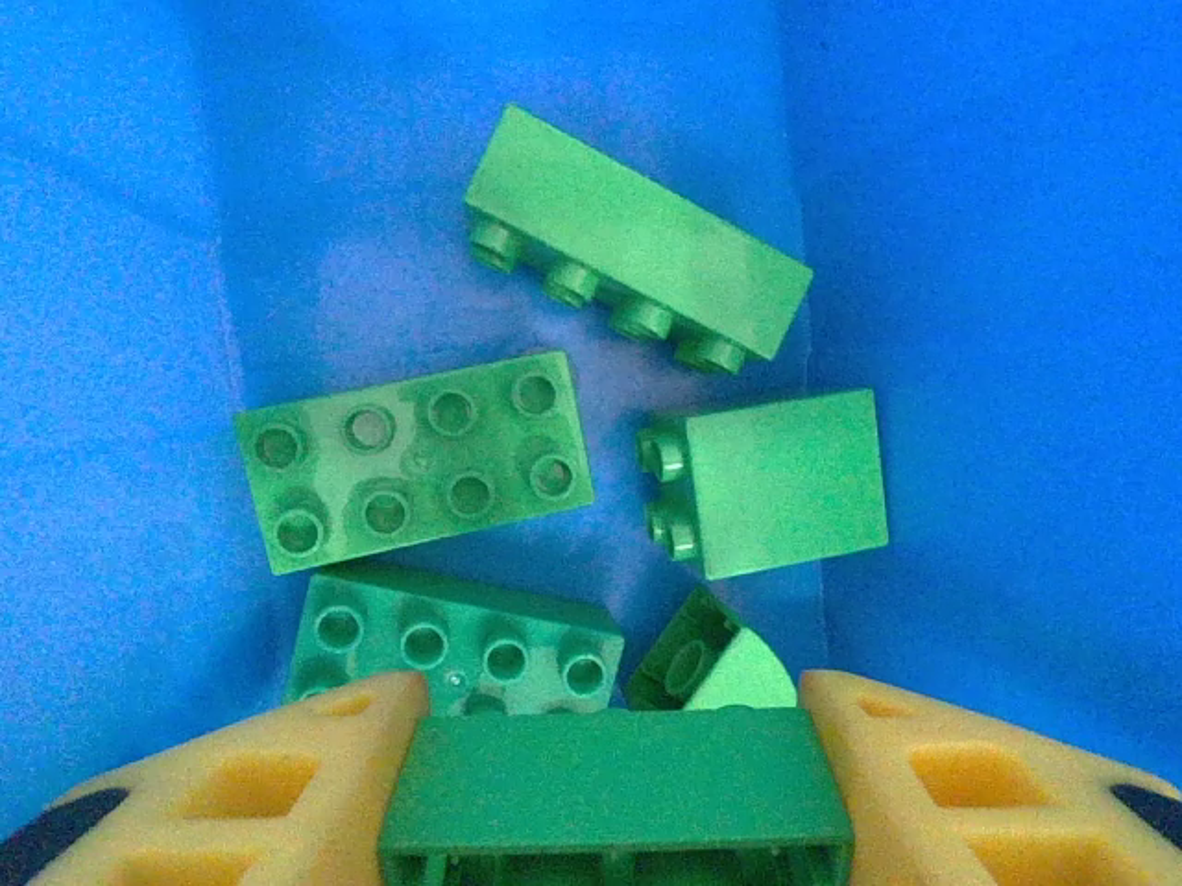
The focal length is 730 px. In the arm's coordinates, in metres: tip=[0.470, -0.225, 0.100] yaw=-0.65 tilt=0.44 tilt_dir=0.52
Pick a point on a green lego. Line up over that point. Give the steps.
Green lego: at (612, 803)
Going straight down, the gripper lands at: (610, 716)
Gap right in the image ≈ -0.004 m
Gap up in the image ≈ 0.000 m
Image right, in the arm's axes = (cos(yaw), sin(yaw)) = (cos(-0.65), sin(-0.65)) = (0.796, -0.605)
Image up, in the arm's axes = (-sin(yaw), cos(yaw)) = (0.605, 0.796)
Move = gap right × image right + gap up × image up = -0.004 × (0.796, -0.605) + 0.000 × (0.605, 0.796) = (-0.003, 0.002) m
New position = tip + move = (0.470, -0.225) + (-0.003, 0.002) = (0.467, -0.223) m
Length of the move = √((-0.003)² + 0.002²) = 0.004 m
Lined up already (within 0.02 m)? 0.004 < 0.02, so yes
